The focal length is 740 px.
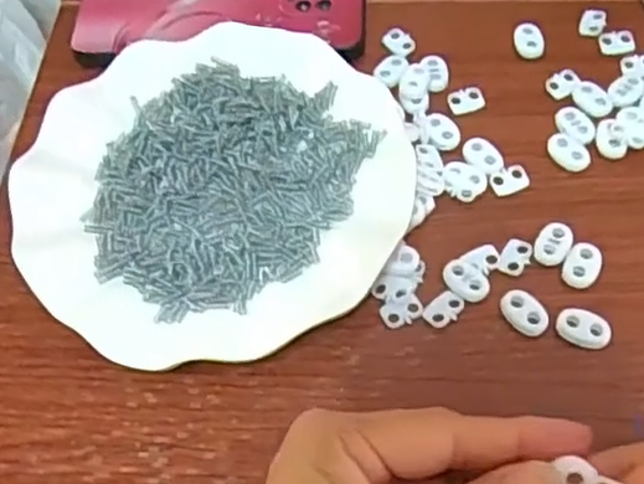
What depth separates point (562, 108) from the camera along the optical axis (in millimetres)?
382

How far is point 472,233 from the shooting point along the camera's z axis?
13.72 inches

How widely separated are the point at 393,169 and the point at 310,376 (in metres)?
0.11

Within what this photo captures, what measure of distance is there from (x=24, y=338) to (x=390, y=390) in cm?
16.6

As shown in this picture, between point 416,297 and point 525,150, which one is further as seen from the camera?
point 525,150

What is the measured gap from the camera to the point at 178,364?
30.0 centimetres

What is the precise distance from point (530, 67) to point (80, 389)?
283 mm

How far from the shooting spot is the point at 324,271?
1.098 ft

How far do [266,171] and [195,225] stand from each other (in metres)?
0.04

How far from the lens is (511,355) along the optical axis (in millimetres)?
323

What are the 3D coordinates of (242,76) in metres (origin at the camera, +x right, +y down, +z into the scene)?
(-0.042, -0.087, 0.388)

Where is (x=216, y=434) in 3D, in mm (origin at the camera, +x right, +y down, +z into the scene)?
(-44, 81, 310)

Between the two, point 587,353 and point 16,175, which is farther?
point 16,175

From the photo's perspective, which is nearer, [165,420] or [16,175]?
[165,420]

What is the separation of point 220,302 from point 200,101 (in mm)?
115

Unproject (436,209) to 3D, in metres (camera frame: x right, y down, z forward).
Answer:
(0.055, -0.016, 0.357)

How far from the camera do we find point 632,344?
0.32 meters

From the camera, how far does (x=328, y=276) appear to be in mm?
333

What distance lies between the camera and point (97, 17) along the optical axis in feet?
1.41

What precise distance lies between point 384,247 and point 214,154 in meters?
0.10

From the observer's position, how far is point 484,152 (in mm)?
369
